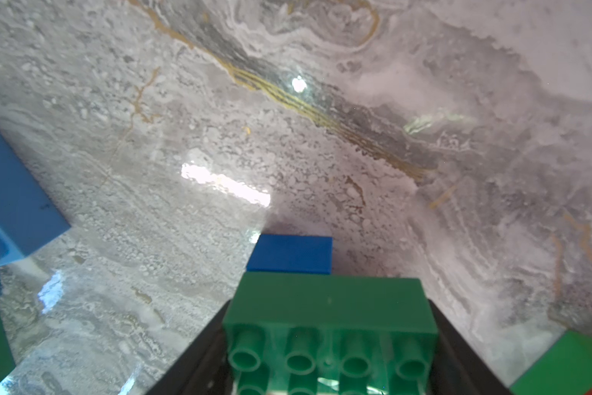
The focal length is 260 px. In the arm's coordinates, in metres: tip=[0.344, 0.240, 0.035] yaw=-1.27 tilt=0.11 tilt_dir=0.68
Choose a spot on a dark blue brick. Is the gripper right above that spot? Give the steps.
Dark blue brick: pixel (290, 258)
Spot straight below the gripper: (327, 314)
Gap right in the image: about -0.015 m
Gap up in the image: about 0.015 m
Image right, in the arm's axes = (cos(yaw), sin(yaw)) = (cos(-1.27), sin(-1.27)) = (0.296, -0.955)
Image up, in the arm's axes = (-sin(yaw), cos(yaw)) = (0.955, 0.296)
Move = gap right * image right + gap up * image up = -0.015 * (0.296, -0.955) + 0.015 * (0.955, 0.296) = (0.010, 0.019) m
New position = tip + move = (0.344, 0.240) + (0.010, 0.019) = (0.354, 0.259) m
Length of the move = sqrt(0.010^2 + 0.019^2) = 0.021 m
Lined up (within 0.02 m)? 0.021 >= 0.02, so no
